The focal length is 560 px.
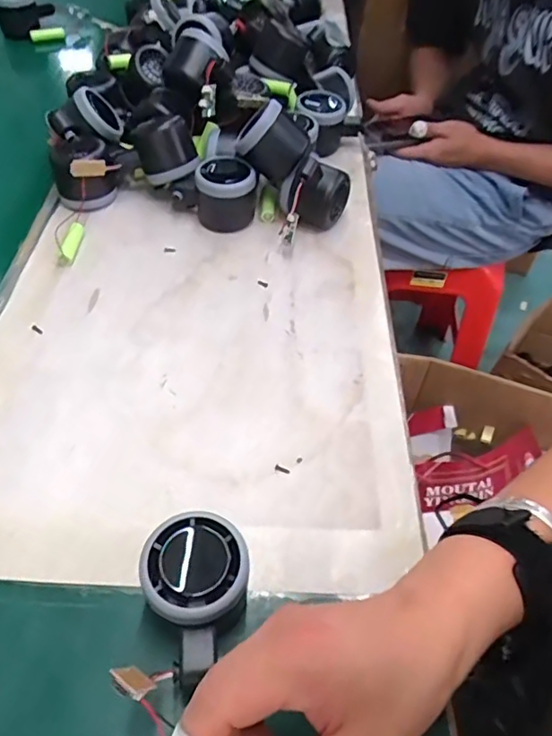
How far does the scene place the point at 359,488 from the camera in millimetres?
386

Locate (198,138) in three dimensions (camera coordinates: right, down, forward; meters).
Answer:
(-0.087, -0.257, 0.624)

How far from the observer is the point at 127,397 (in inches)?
16.75

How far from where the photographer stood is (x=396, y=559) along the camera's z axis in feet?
1.166

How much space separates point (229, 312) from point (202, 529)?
0.238 m

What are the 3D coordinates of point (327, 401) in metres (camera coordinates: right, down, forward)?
(0.041, 0.027, 0.442)

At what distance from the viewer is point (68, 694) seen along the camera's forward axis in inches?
11.99

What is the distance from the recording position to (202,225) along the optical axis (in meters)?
0.577

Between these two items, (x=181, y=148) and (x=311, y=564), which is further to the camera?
(x=181, y=148)

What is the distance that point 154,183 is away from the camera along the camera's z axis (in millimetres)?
581

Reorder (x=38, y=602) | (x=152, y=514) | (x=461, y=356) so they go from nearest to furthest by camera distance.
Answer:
(x=38, y=602) → (x=152, y=514) → (x=461, y=356)

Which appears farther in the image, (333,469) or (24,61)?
(24,61)

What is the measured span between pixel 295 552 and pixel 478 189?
71.3cm

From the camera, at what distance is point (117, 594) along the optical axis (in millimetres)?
337

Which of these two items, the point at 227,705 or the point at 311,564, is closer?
the point at 227,705

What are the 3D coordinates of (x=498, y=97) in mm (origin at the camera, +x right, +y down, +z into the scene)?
(349, -424, 873)

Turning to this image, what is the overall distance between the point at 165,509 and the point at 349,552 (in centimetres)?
12.4

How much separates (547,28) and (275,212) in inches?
19.21

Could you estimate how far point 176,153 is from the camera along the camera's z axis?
1.840ft

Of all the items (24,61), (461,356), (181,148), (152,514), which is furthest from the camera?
(461,356)

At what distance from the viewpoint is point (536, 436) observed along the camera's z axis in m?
0.941

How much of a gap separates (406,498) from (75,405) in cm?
24.9

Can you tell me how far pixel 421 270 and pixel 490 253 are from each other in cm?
11.9
